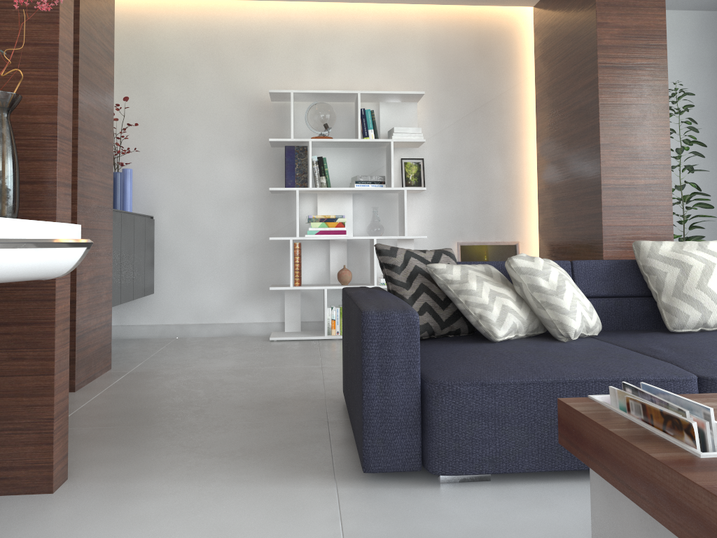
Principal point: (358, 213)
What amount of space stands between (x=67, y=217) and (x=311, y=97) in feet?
9.81

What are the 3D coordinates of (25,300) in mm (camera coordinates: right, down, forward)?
(-946, 247, 1756)

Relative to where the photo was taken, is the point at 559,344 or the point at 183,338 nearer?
the point at 559,344

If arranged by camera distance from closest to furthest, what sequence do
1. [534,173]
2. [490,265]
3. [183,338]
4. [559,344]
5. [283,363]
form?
1. [559,344]
2. [490,265]
3. [283,363]
4. [183,338]
5. [534,173]

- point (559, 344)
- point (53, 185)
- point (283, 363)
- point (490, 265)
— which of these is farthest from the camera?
point (283, 363)

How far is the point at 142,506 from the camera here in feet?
5.40

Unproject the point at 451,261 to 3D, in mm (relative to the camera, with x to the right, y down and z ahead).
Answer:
(398, 204, 2634)

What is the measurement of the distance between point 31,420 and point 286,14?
150 inches

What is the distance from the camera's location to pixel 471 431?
5.75 ft

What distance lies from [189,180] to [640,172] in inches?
125

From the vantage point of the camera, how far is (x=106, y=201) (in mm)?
3431

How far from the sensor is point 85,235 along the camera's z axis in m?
3.09

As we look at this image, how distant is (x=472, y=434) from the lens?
5.75 feet

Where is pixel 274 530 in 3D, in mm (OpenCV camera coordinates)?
(-205, 768, 1500)

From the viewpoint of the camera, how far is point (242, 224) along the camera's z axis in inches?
187

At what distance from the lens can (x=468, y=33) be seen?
196 inches

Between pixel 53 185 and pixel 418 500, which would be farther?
pixel 53 185

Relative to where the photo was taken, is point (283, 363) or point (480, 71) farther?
point (480, 71)

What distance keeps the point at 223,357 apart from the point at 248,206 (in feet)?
4.38

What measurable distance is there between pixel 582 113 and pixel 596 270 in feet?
5.27

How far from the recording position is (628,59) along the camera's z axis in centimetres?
385

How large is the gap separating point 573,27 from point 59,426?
3.80 metres

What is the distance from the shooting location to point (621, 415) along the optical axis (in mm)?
1254
